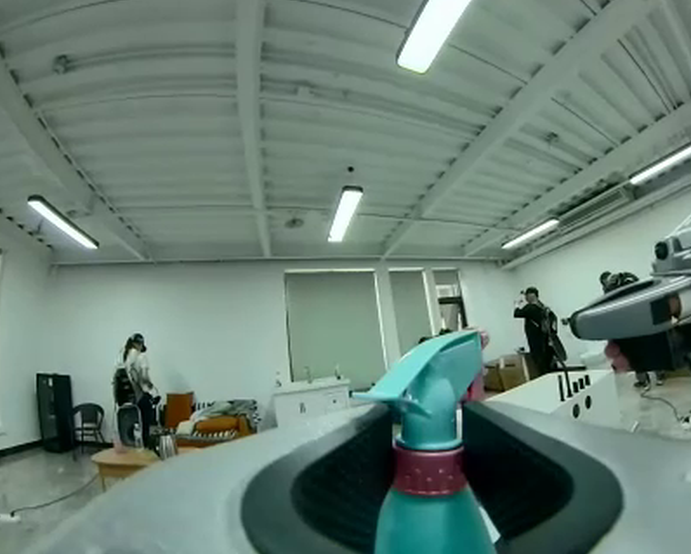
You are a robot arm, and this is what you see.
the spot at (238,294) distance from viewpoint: 4.1 m.
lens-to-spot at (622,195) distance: 2.3 m.
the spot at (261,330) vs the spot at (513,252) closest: The spot at (261,330).
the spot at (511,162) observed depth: 2.4 m.
